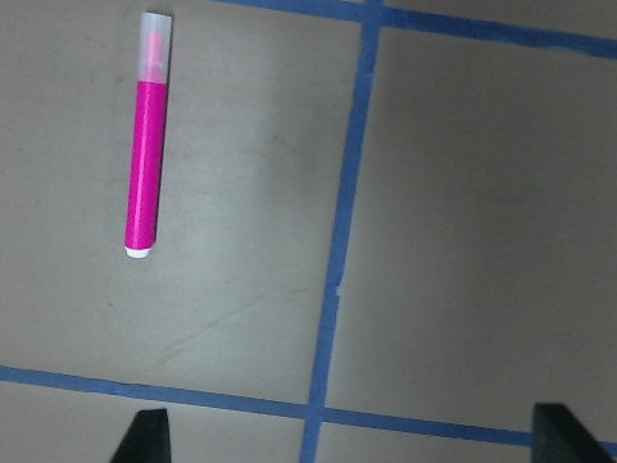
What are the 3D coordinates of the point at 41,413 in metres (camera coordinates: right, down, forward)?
(-0.166, 0.114, 0.374)

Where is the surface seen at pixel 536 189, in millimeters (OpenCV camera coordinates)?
(131, -24, 342)

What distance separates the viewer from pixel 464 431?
382 mm

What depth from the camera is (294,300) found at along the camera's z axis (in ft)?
1.172

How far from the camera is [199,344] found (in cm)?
36.4

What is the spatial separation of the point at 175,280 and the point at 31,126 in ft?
0.387

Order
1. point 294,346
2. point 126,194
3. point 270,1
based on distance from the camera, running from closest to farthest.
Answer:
point 270,1
point 126,194
point 294,346

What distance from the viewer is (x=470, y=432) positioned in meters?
0.382

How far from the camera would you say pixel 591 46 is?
0.322 m

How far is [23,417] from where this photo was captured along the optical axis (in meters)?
0.374

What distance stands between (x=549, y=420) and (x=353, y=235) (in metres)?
0.215

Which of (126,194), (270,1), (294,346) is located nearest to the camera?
(270,1)

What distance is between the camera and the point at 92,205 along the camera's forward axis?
340 millimetres

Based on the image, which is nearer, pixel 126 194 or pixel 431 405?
pixel 126 194

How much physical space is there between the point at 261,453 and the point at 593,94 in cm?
29.2

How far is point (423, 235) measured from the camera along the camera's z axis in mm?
348

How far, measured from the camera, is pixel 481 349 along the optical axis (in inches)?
14.47

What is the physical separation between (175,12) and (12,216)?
15.0 cm

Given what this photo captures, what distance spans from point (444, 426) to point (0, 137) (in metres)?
0.315

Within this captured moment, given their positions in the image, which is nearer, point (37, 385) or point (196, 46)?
point (196, 46)

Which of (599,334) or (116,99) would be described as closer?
(116,99)

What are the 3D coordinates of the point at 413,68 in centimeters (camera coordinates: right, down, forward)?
(5.8, -8.9, 32.3)

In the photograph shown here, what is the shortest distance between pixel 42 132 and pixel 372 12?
0.193 meters
